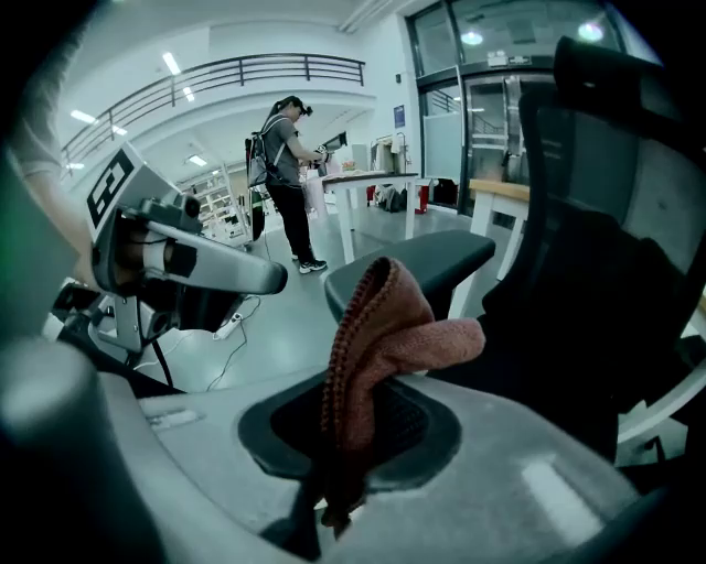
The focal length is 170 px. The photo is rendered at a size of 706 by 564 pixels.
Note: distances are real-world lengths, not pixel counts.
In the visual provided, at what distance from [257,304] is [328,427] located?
138.3 centimetres

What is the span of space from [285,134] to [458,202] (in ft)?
9.604

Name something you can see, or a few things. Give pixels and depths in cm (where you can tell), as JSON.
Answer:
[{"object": "cloth", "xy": [386, 321], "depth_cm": 8.6}, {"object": "desk", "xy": [502, 191]}, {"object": "armrest", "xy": [425, 259], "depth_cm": 16.2}]

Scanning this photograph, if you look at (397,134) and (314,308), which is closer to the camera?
(314,308)

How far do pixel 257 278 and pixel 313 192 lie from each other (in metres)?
1.188

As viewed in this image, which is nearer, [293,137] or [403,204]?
[293,137]

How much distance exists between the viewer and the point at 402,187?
9.224 ft

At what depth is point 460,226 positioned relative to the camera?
2136 mm

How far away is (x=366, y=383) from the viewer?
0.081 m

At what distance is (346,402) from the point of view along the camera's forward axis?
8.1cm

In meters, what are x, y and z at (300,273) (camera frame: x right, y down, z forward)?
(-0.512, -0.102, 1.532)

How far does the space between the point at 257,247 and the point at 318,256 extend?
1.288 metres

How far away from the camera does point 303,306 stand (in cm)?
115.0

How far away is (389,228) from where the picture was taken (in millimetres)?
2264

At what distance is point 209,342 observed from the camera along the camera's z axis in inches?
37.02

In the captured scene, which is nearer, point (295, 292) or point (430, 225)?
point (295, 292)

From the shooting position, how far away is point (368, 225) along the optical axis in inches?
97.28

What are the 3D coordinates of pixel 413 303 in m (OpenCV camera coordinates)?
(0.032, 0.011, 0.090)
